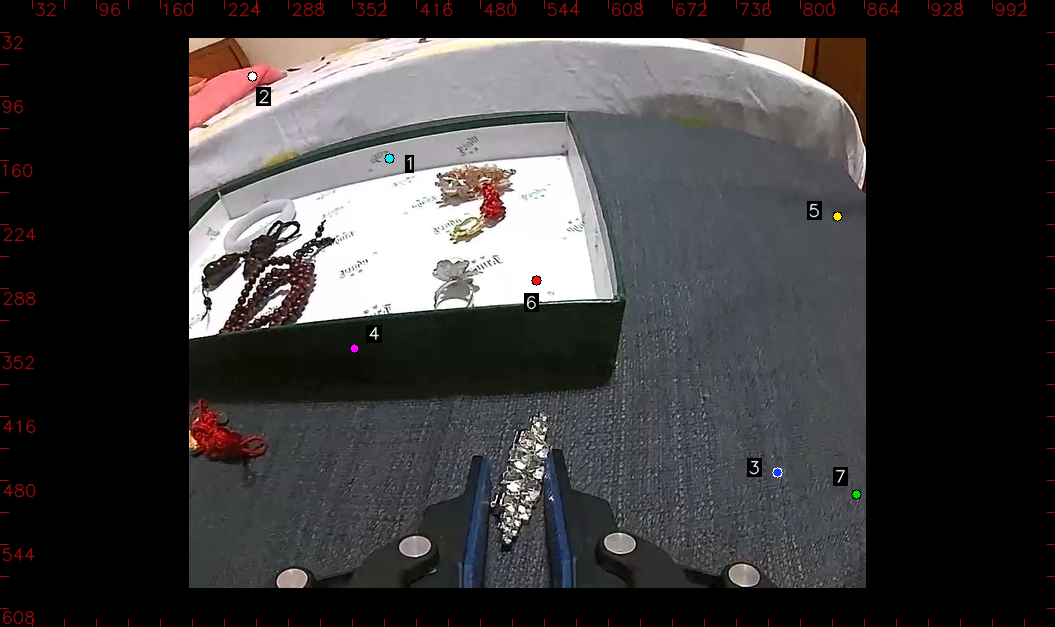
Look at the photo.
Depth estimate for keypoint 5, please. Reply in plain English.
As far as I can tell, keypoint 5 is 23.3 cm from the camera.

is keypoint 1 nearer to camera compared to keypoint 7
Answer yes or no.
no

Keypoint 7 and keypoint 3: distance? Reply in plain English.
The 3D distance between keypoint 7 and keypoint 3 comes to 3.7 cm.

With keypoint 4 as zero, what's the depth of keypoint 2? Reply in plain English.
The distance from the camera to keypoint 2 exceeds that to keypoint 4 by 98.4 cm.

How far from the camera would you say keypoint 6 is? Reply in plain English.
The camera depth at keypoint 6 is 19.1 cm.

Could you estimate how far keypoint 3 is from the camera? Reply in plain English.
Keypoint 3 has a depth from the camera of 11.3 cm.

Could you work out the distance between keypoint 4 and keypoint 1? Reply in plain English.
Keypoint 4 and keypoint 1 are 21.3 cm apart.

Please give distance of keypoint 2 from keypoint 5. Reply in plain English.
Keypoint 2 and keypoint 5 sit about 180.8 cm from each other.

